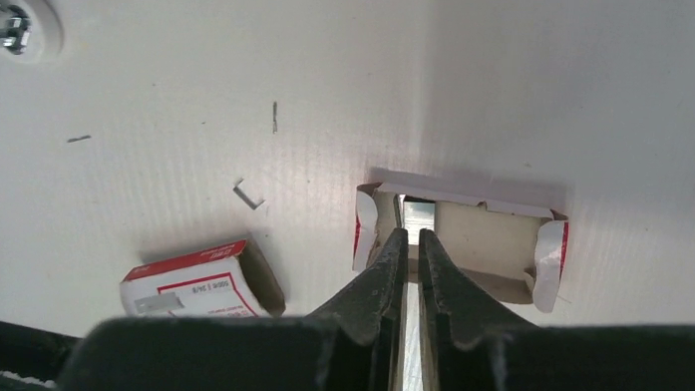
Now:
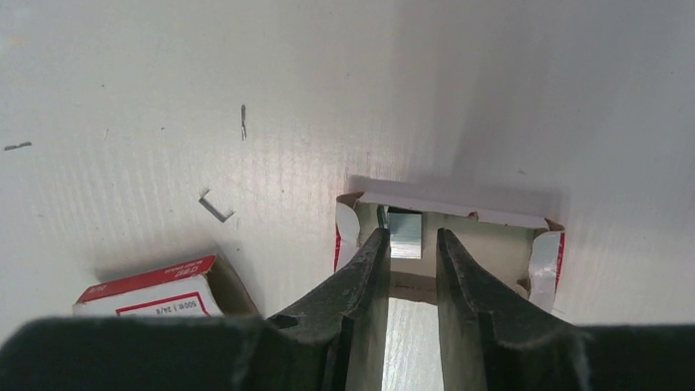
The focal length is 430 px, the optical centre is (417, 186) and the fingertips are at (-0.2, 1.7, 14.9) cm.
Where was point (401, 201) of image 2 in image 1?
[416, 190]
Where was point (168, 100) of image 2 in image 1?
[208, 97]
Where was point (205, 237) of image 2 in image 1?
[238, 224]
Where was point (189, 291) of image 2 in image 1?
[222, 272]
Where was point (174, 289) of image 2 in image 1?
[209, 270]
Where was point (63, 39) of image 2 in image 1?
[121, 43]
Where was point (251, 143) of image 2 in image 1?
[281, 136]
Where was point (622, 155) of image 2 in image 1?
[623, 149]
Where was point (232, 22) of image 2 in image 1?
[267, 27]
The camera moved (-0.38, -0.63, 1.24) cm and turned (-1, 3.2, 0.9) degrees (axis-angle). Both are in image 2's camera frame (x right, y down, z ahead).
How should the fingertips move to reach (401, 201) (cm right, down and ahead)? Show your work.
Same point in image 1: (416, 190)
Lens distortion: small
With the camera's turn undone = (416, 190) rotated by (1, -3.2, -0.9) degrees = (392, 183)
Shift in y = 183 − 201 = -18 px
Pixels from centre = 183 − 186 = -3 px
Depth = (focal length × move down − pixels from centre × move ahead) / shift = (430 × (-0.63) − (-3) × 1.24) / (-18) = (-270.9 − (-3.72)) / (-18) = -267.18 / (-18) = 14.8 cm
Right of the camera = (x − centre x) × depth / focal length = (401 − 417) × 14.8 / 430 = -0.6 cm
Down from the camera = (y − centre y) × depth / focal length = (201 − 186) × 14.8 / 430 = 0.5 cm
Offset = (right, down, depth) − fingertips = (-0.6, 0.5, 14.8) − (-0.2, 1.7, 14.9) = (-0.4, -1.2, -0.1) cm
Would the fingertips close on that exact spot? maybe
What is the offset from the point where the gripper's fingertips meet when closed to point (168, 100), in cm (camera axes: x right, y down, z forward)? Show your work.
Same point in image 1: (208, 97)
Lens distortion: small
With the camera's turn undone = (208, 97) rotated by (1, -3.2, -0.9) degrees = (175, 90)
Shift in y = 90 − 100 = -10 px
Pixels from centre = 90 − 186 = -96 px
Depth = (focal length × move down − pixels from centre × move ahead) / shift = (430 × (-0.63) − (-96) × 1.24) / (-10) = (-270.9 − (-119.04)) / (-10) = -151.86 / (-10) = 15.2 cm
Right of the camera = (x − centre x) × depth / focal length = (168 − 417) × 15.2 / 430 = -8.8 cm
Down from the camera = (y − centre y) × depth / focal length = (100 − 186) × 15.2 / 430 = -3.0 cm
Offset = (right, down, depth) − fingertips = (-8.8, -3.0, 15.2) − (-0.2, 1.7, 14.9) = (-8.6, -4.7, 0.3) cm
Would the fingertips close on that exact spot? no
